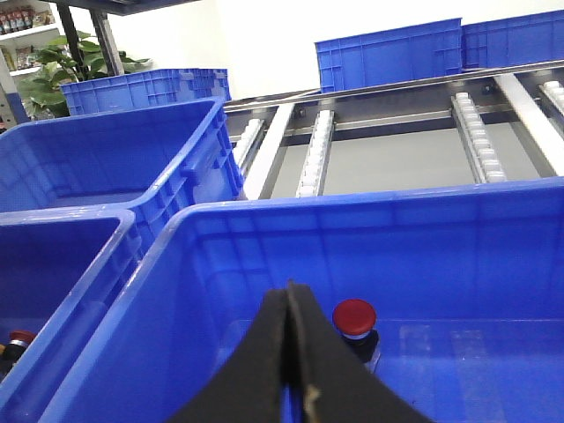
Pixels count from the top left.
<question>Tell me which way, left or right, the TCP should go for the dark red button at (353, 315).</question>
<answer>Right</answer>
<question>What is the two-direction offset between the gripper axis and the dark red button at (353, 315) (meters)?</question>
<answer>Right: 0.06 m, down: 0.17 m</answer>
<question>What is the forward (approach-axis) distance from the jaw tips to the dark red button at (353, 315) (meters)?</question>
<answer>About 0.24 m</answer>
